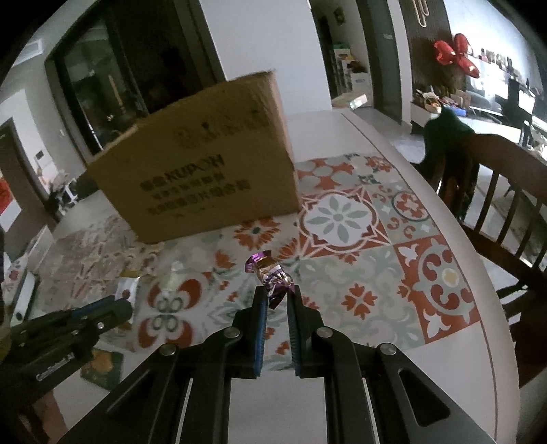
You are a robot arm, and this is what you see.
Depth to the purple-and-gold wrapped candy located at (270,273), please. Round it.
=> ~12 cm
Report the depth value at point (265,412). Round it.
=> ~11 cm
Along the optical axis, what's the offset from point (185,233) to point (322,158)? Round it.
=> ~6 cm
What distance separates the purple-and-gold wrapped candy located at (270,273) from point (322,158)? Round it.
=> ~26 cm
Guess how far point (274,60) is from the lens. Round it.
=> ~93 cm
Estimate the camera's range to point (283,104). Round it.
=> ~114 cm
